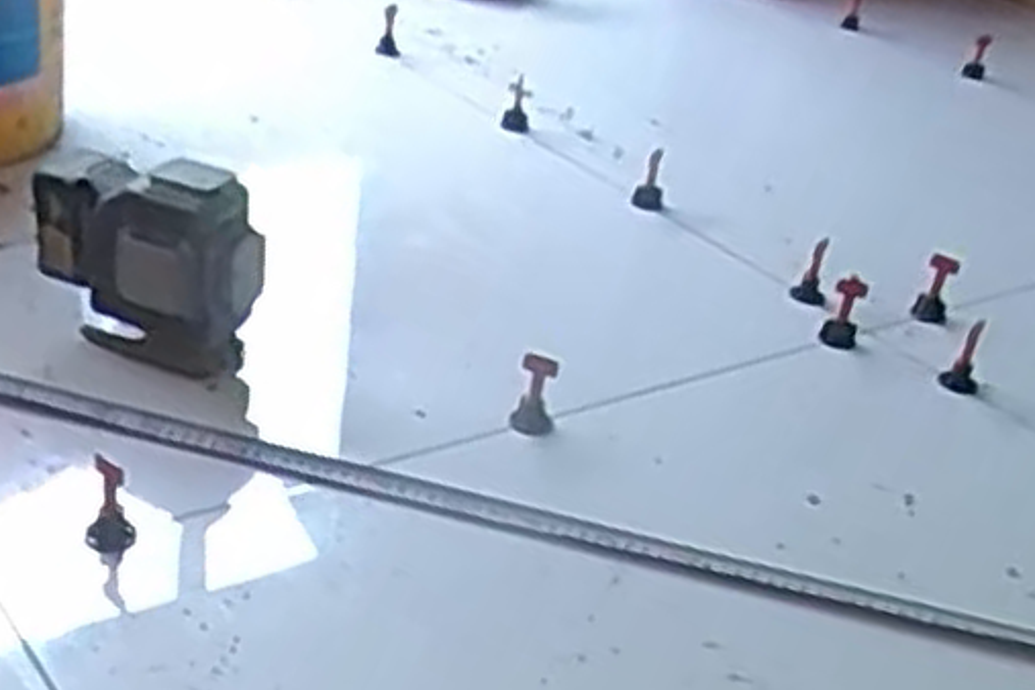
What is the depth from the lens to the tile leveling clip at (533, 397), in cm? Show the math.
Edge pixels: (546, 355), (528, 436)
Physical size across the line of sight: about 6.0 cm
Size in pixels = sqrt((546 - 528)^2 + (436 - 355)^2) = 83 px
Focal length: about 1380 px
Depth = focal length * physical size / size in pixels = 1380 * 6.0 / 83 = 99.8 cm
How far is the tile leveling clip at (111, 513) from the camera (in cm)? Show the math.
Edge pixels: (119, 466), (107, 562)
Physical size across the line of sight: about 5.7 cm
Size in pixels = sqrt((119 - 107)^2 + (562 - 466)^2) = 97 px
Depth = focal length * physical size / size in pixels = 1380 * 5.7 / 97 = 81.1 cm
